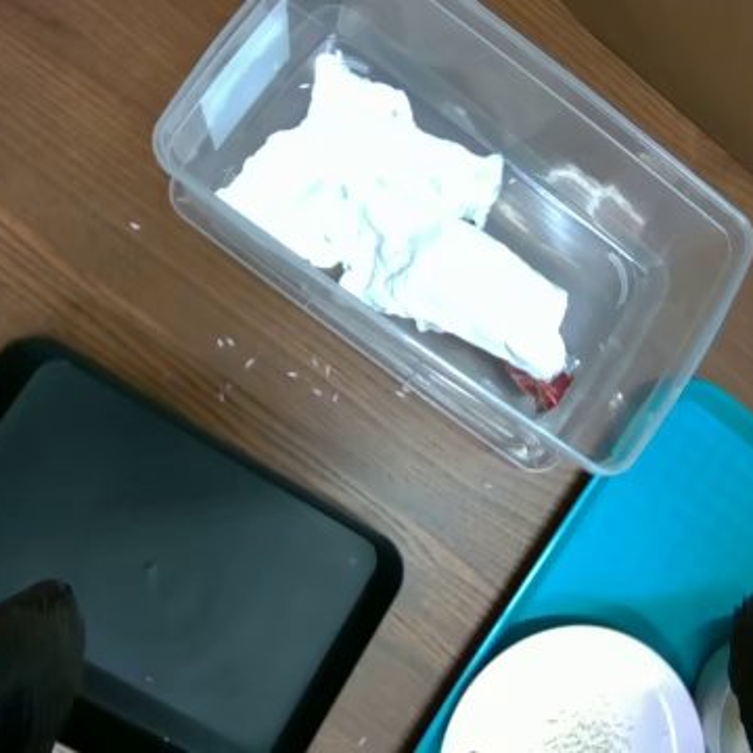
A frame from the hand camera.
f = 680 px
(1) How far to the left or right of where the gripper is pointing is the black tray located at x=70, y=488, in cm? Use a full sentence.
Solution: The arm's lateral step to align the jaws with the black tray located at x=70, y=488 is 21.0 centimeters left.
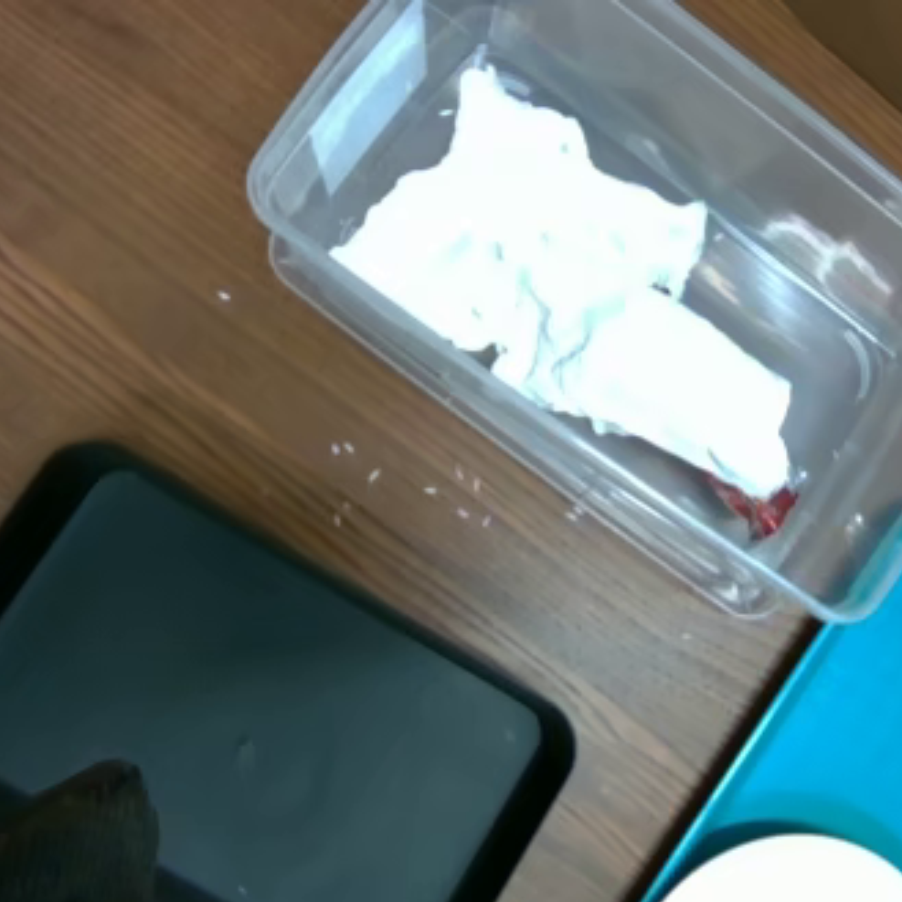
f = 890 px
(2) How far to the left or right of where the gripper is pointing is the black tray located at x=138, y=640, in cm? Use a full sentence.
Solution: The arm's lateral step to align the jaws with the black tray located at x=138, y=640 is 21.0 centimeters left.
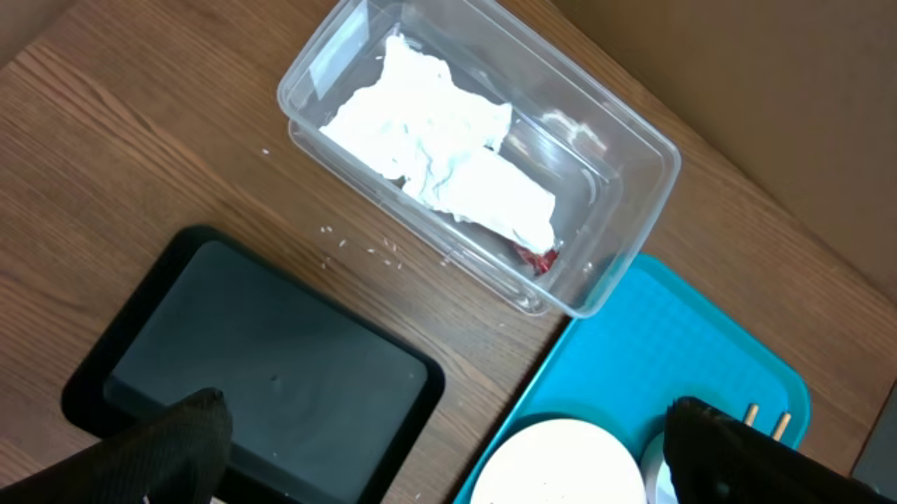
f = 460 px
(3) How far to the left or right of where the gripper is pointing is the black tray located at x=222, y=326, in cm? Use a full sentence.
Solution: The arm's lateral step to align the jaws with the black tray located at x=222, y=326 is 21.0 centimeters left.
